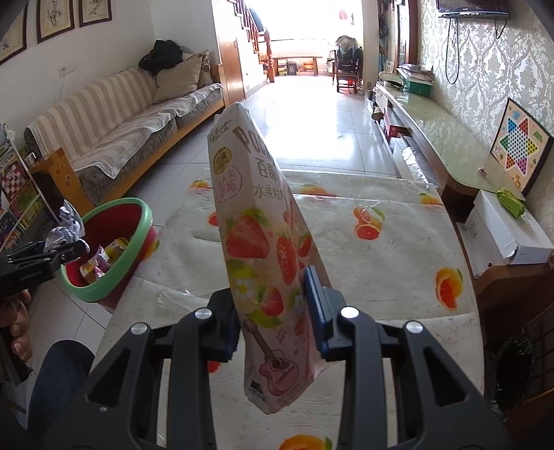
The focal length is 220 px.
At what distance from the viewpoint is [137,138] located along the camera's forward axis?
1.017m

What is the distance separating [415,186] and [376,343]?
1.408ft

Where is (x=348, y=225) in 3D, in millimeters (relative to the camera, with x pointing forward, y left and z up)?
(332, -112, -2)

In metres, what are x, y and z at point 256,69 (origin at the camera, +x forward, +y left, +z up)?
(2.783, 0.318, 2.417)

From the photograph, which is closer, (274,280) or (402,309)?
(274,280)

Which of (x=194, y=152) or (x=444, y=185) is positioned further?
(x=194, y=152)

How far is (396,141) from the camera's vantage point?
40.85 inches

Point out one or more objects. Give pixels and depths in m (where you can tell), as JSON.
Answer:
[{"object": "game board", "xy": [520, 146]}, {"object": "long low cabinet", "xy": [438, 136], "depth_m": 0.664}, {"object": "table", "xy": [385, 250], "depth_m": 0.292}, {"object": "foil", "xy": [63, 230]}, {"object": "bin", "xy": [136, 242], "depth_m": 0.294}, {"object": "pink strawberry snack box", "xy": [260, 242], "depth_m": 0.084}]

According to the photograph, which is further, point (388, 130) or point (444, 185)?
point (388, 130)

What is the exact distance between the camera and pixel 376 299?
24.3 centimetres

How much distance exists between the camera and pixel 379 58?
2.052 metres

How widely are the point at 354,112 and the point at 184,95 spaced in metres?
1.671

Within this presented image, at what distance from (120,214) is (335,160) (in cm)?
120.1

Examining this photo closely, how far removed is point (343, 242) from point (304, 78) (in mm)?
4312

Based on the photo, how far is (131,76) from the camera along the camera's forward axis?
1.263 m

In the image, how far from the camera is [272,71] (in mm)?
3204

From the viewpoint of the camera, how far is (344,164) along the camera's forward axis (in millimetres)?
1253

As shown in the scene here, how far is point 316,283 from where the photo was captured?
9.4 centimetres
